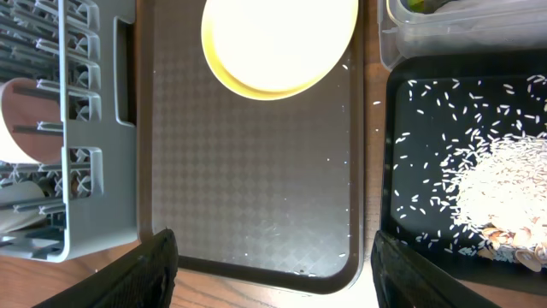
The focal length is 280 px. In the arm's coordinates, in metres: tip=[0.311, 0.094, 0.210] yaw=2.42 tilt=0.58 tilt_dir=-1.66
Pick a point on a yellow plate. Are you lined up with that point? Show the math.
Yellow plate: at (259, 94)
Where the gripper would land: (345, 192)
Gap right in the image ≈ -0.096 m
Gap up in the image ≈ 0.110 m
Image right, in the arm's axes = (cos(yaw), sin(yaw)) = (cos(2.42), sin(2.42)) = (-0.751, 0.661)
Image up, in the arm's axes = (-sin(yaw), cos(yaw)) = (-0.661, -0.751)
Move = gap right × image right + gap up × image up = -0.096 × (-0.751, 0.661) + 0.110 × (-0.661, -0.751) = (-0.001, -0.146) m
Target = tip + move = (0.311, 0.094) + (-0.001, -0.146) = (0.310, -0.052) m
Length of the move = √((-0.001)² + (-0.146)²) = 0.146 m
Lined up (within 0.02 m)? 0.146 ≥ 0.02, so no
